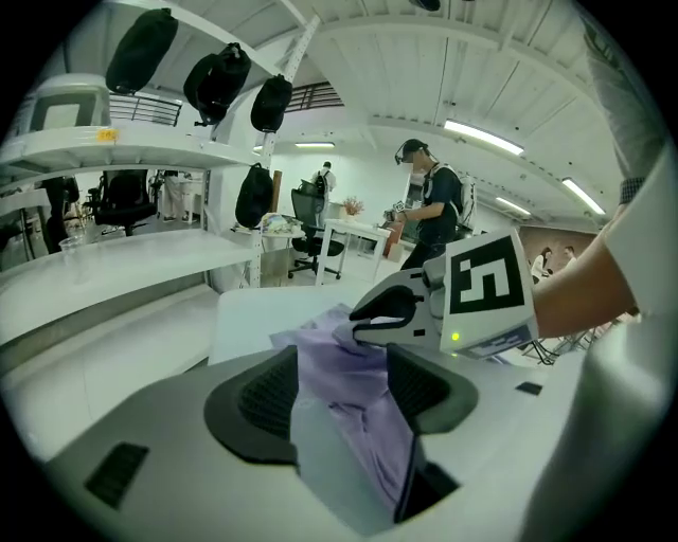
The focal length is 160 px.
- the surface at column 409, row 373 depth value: 6.7 cm
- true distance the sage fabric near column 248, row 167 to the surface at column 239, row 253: not in the image
